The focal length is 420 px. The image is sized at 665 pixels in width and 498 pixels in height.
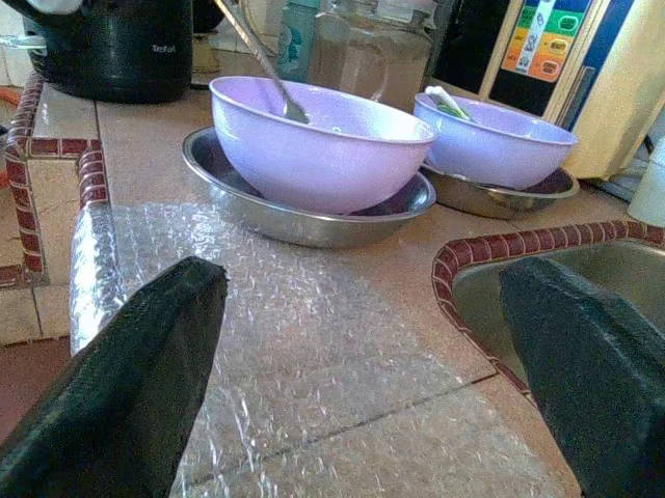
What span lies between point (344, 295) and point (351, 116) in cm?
16.8

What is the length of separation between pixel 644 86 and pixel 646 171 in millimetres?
80

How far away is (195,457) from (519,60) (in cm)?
45.8

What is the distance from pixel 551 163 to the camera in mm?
335

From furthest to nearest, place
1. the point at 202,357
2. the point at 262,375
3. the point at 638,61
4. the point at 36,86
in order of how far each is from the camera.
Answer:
the point at 36,86 → the point at 638,61 → the point at 262,375 → the point at 202,357

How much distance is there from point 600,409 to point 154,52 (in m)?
0.46

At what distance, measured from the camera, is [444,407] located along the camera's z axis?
0.16 meters

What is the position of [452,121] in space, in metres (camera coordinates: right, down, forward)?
(0.095, -0.096, 0.326)

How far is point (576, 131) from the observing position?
15.44 inches

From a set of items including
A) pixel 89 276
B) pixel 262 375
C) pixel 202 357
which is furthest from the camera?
pixel 89 276

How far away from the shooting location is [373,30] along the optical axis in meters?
0.43

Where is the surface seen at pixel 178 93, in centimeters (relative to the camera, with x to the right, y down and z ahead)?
(-16.7, -16.4, 45.3)

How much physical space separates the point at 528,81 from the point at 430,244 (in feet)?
0.84

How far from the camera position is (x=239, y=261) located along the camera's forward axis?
22.1 centimetres

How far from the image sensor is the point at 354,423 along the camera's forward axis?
0.484 ft

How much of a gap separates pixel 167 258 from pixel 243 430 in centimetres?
10.6

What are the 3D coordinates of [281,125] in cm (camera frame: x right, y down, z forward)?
(-2.5, -6.0, 21.0)

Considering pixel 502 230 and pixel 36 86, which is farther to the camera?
pixel 36 86

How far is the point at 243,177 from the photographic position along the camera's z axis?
0.26 m

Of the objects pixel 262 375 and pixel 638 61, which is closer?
pixel 262 375

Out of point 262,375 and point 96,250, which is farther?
point 96,250

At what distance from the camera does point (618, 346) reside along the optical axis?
2.56 inches

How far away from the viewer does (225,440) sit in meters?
0.13
